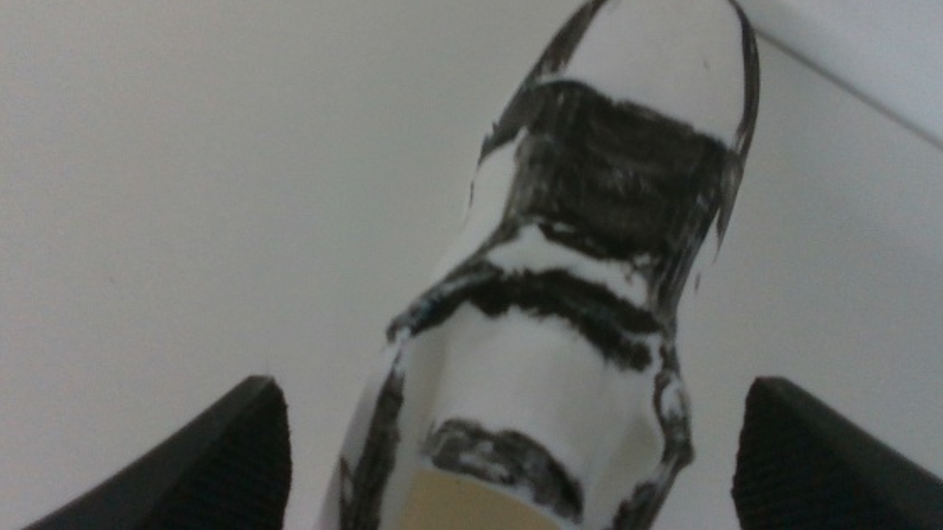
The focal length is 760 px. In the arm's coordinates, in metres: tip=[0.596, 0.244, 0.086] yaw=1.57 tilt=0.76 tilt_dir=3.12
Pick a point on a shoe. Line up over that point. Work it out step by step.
Shoe: at (522, 417)
Spot straight below the gripper: (511, 435)
Gap right in the image ≈ 0.000 m
Gap up in the image ≈ 0.000 m
Image right, in the arm's axes = (cos(yaw), sin(yaw)) = (cos(1.57), sin(1.57)) = (0.001, 1.000)
Image up, in the arm's axes = (-sin(yaw), cos(yaw)) = (-1.000, 0.001)
Move = gap right × image right + gap up × image up = 0.000 × (0.001, 1.000) + 0.000 × (-1.000, 0.001) = (0.000, 0.000) m
Target = tip + move = (0.596, 0.244) + (0.000, 0.000) = (0.596, 0.244) m
Length of the move = √(0.000² + 0.000²) = 0.000 m
Already lined up (within 0.02 m)? 0.000 < 0.02, so yes
